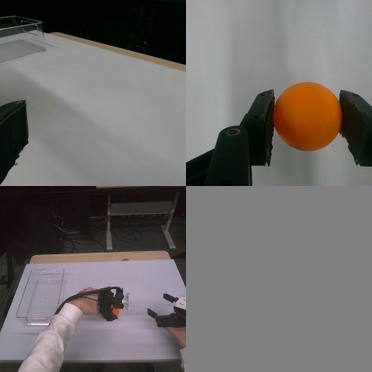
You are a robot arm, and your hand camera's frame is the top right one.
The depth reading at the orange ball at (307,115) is 7.6 cm.
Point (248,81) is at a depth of 20.7 cm.
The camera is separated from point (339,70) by 17.5 cm.
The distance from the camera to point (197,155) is 23.1 cm.
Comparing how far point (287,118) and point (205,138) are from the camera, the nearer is point (287,118).
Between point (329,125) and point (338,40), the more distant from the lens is point (338,40).
